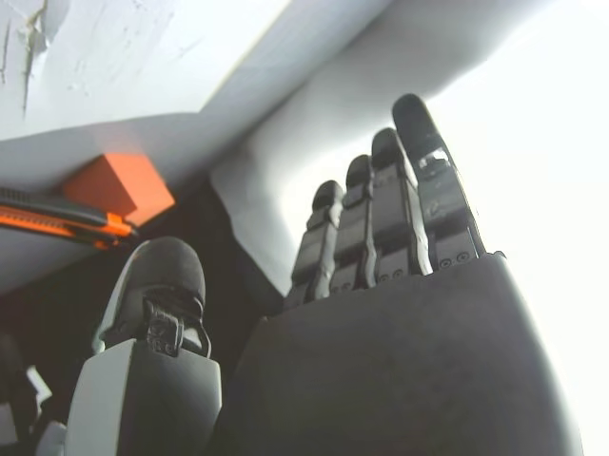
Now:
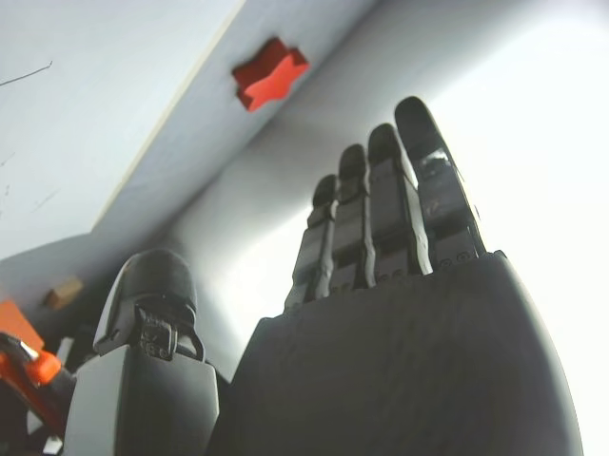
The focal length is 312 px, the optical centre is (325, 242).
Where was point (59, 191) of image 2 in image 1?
[199, 43]
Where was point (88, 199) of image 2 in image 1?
[212, 66]
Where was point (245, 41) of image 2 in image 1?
out of view
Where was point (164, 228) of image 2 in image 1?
[240, 138]
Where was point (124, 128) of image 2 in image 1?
out of view
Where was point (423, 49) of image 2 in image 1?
out of view
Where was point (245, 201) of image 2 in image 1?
[329, 113]
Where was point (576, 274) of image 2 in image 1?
out of view
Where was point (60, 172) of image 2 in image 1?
[211, 16]
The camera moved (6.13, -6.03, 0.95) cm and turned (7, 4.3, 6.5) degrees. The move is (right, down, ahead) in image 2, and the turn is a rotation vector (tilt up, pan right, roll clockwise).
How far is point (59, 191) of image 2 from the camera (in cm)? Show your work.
Same point in image 1: (199, 43)
Lens distortion: small
Without the rotation = (199, 43) rotated by (-7, -4.3, -6.5) degrees = (161, 103)
Disparity in x = 161 - 59 = 102 px
Pixels from centre = 161 - 325 = -164 px
Depth = (focal length * move right - pixels from centre * move ahead) / disparity = (312 * 6.13 - (-164) * 0.95) / 102 = (1912.56 - (-155.8)) / 102 = 2068.36 / 102 = 20.3 cm
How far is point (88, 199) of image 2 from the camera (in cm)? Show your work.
Same point in image 1: (212, 66)
Lens distortion: small
Without the rotation = (212, 66) rotated by (-7, -4.3, -6.5) degrees = (175, 123)
Disparity in x = 175 - 88 = 87 px
Pixels from centre = 175 - 325 = -150 px
Depth = (focal length * move right - pixels from centre * move ahead) / disparity = (312 * 6.13 - (-150) * 0.95) / 87 = (1912.56 - (-142.5)) / 87 = 2055.06 / 87 = 23.6 cm
